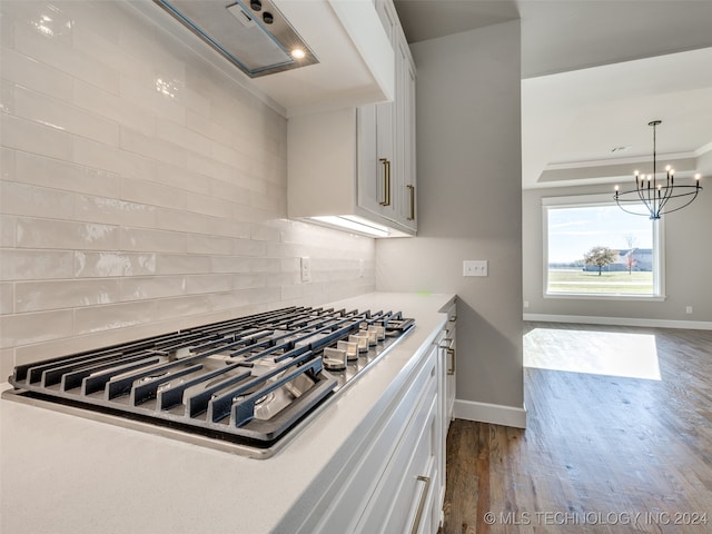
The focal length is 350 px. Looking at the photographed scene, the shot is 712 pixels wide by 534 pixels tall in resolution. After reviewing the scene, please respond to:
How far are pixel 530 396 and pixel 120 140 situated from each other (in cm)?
309

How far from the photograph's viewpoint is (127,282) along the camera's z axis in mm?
878

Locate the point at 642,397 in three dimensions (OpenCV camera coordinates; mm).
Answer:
(2287, 1044, 2781)

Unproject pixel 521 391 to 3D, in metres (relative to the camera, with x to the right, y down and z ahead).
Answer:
(1.10, 0.82, 2.32)

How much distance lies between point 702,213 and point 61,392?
313 inches

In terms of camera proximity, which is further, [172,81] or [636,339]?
[636,339]

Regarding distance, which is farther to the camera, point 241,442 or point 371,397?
point 371,397

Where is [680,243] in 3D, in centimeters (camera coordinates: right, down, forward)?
(533, -39, 572)

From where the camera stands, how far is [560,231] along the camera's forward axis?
257 inches

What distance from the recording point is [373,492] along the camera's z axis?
1.93ft

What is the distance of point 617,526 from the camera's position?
4.72 ft

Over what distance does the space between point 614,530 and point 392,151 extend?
198 centimetres

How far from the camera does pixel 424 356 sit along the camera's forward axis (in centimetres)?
106

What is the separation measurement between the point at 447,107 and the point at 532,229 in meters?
4.87

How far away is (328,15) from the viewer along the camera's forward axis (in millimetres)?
914

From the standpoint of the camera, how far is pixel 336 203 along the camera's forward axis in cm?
142

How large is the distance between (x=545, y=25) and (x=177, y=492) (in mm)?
3026

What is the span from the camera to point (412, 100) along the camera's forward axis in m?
2.41

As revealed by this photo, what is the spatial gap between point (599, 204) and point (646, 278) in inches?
60.0

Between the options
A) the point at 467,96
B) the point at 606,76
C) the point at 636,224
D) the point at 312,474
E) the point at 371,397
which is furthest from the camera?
the point at 636,224

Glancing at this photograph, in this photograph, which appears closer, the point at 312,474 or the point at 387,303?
the point at 312,474

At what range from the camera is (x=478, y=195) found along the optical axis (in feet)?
7.91

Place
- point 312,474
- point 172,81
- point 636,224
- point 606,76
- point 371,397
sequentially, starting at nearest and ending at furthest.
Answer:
point 312,474 < point 371,397 < point 172,81 < point 606,76 < point 636,224
